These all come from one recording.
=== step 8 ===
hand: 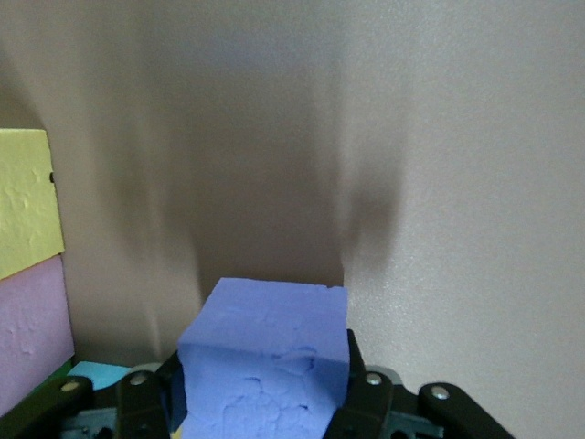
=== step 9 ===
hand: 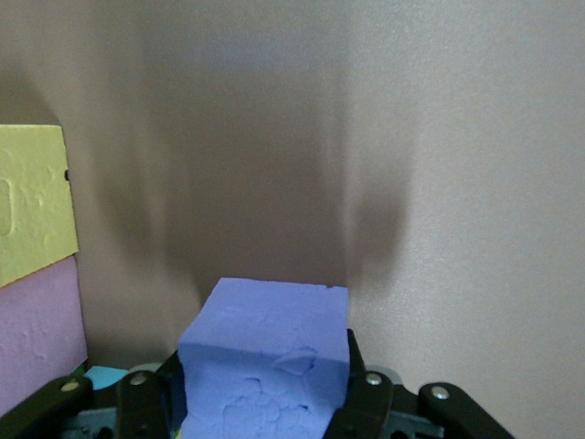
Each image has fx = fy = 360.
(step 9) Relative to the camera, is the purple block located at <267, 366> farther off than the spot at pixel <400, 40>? No.
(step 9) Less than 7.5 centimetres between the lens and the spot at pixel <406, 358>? No.
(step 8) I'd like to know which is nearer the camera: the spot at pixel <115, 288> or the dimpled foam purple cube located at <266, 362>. The dimpled foam purple cube located at <266, 362>.
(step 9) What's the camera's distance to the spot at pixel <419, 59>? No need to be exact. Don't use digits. Fourteen centimetres.
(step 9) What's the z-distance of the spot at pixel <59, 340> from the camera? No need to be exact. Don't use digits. Seventeen centimetres.
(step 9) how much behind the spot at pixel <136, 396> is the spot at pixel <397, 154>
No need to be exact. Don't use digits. Five centimetres.
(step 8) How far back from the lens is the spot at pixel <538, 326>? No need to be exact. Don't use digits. Seventeen centimetres.
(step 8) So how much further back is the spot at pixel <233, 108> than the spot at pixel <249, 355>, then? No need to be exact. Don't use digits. Four centimetres.
